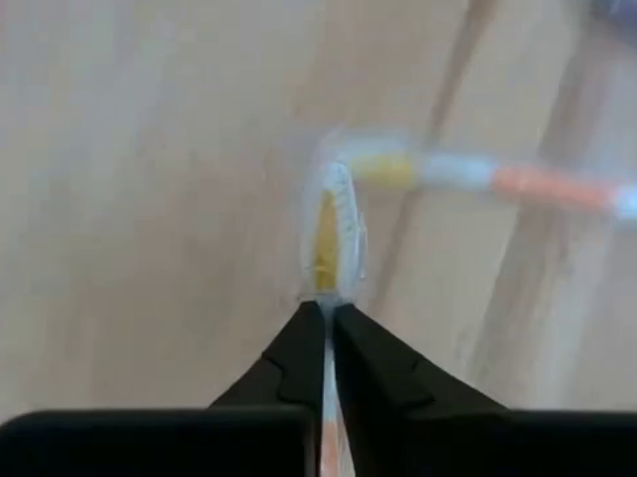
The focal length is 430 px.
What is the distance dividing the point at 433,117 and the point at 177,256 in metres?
0.10

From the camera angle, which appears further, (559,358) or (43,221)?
(559,358)

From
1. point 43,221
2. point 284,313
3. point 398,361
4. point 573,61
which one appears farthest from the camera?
point 573,61

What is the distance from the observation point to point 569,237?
17.5cm

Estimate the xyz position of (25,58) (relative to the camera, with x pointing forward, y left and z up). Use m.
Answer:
(0.116, 0.084, 0.052)

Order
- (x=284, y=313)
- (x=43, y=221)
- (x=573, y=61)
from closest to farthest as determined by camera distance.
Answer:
(x=43, y=221) → (x=284, y=313) → (x=573, y=61)

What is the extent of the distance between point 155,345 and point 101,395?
2.2 cm

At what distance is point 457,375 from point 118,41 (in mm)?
160

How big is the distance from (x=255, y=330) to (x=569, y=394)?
0.13m

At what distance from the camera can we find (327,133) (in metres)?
0.14

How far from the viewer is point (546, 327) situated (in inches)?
6.80

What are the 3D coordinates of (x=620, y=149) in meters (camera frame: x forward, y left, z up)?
(0.181, -0.120, 0.036)

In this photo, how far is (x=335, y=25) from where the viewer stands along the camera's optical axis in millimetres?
144

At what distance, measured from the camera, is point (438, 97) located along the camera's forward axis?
0.16 meters

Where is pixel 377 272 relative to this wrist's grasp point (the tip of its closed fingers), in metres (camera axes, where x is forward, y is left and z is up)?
(0.041, -0.018, 0.008)

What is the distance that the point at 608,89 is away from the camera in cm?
17.8

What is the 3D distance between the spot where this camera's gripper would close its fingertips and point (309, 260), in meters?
0.04

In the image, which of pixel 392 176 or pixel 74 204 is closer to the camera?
pixel 74 204

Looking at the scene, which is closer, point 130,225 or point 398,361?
point 398,361

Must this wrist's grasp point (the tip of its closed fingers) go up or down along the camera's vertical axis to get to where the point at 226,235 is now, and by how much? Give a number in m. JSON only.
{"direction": "up", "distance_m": 0.021}

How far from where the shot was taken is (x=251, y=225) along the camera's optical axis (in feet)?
0.45

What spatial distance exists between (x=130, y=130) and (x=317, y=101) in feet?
0.20

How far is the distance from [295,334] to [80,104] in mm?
95

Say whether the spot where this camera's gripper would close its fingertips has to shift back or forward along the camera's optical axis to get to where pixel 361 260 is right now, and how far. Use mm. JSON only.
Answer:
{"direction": "forward", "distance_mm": 39}

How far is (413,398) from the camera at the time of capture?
0.06 metres

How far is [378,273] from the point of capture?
15.1cm

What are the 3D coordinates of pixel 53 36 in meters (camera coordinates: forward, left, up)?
(0.118, 0.077, 0.059)
